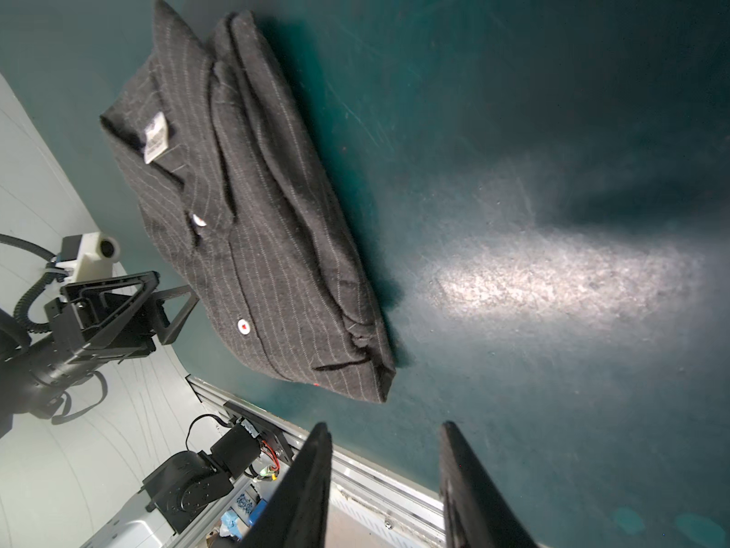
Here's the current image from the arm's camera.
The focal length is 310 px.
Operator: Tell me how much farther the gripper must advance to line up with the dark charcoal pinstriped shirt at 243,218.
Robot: 0.139 meters ahead.
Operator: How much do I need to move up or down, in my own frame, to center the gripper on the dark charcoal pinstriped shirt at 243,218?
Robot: Go 0.021 meters up.
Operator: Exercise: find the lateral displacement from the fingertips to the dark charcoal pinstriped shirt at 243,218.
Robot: I'd say 0.087 meters left.
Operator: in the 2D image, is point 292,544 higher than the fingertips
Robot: No.
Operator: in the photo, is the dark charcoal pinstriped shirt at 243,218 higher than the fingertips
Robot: Yes.
